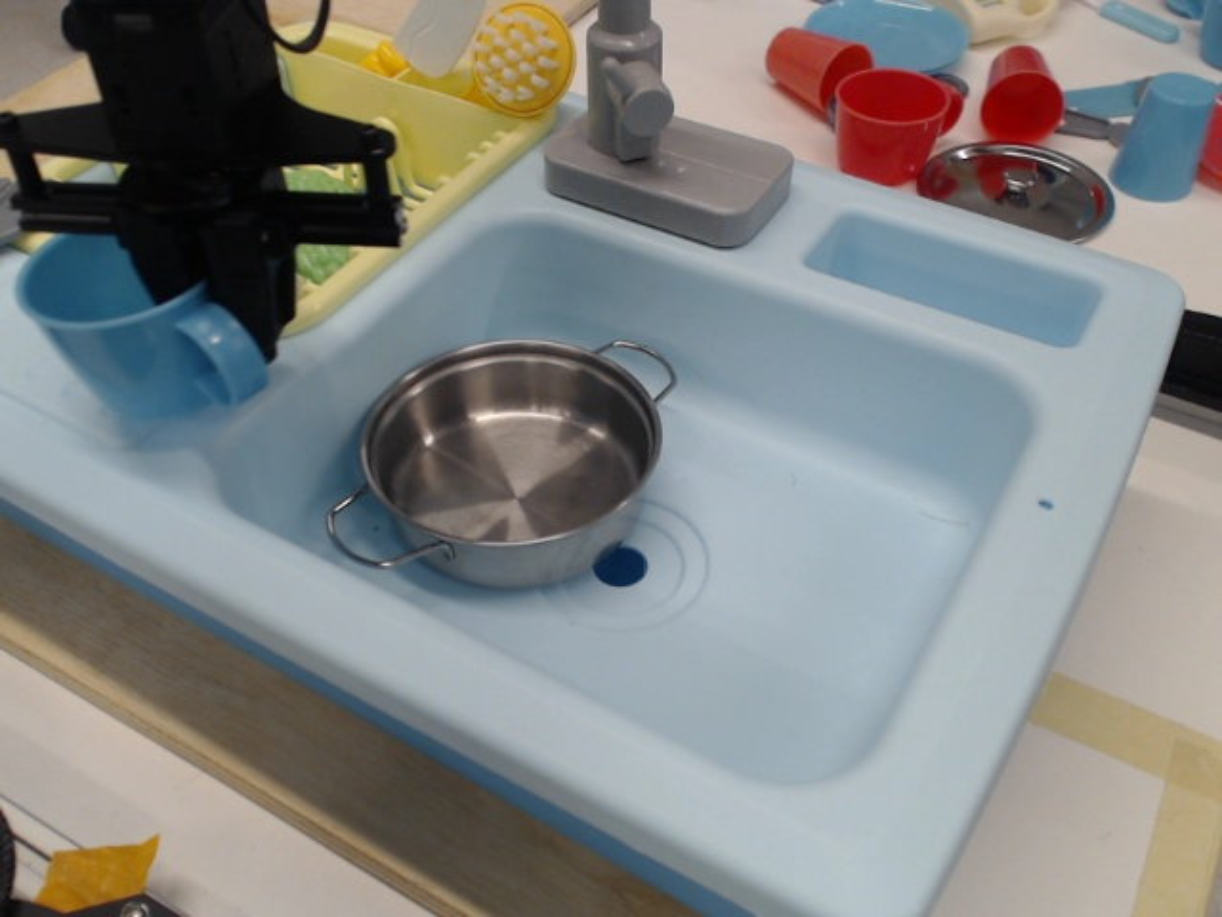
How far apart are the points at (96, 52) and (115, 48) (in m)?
0.005
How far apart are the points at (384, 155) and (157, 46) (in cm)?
5.5
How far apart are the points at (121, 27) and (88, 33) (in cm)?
0.8
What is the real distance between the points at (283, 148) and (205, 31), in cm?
3.2
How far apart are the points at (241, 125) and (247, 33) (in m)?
0.023
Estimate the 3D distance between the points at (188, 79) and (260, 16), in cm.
3.8
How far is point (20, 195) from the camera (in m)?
0.300
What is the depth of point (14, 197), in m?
0.300
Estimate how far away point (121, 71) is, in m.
0.266
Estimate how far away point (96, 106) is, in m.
0.297
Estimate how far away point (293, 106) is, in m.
0.298
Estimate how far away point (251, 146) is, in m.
0.283
